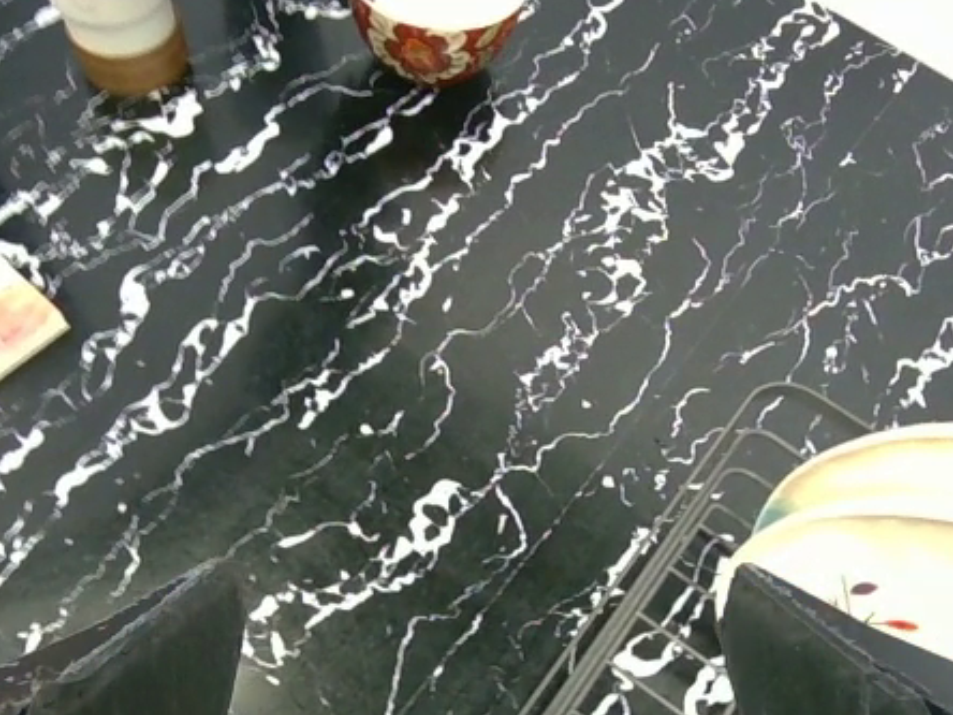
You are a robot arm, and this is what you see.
How far to go forward till I'm level with the bowl located at (436,35)?
Answer:
43.7 cm
How far does the bowl located at (436,35) sit to either side of the jaws?
Answer:
left by 2.5 cm
